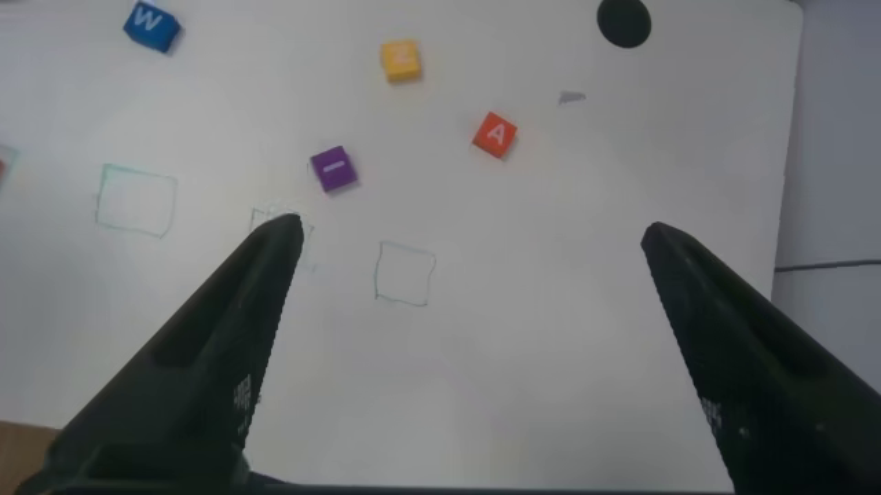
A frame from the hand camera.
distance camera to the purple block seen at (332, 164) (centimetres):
37.6
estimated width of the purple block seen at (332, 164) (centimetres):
2.9
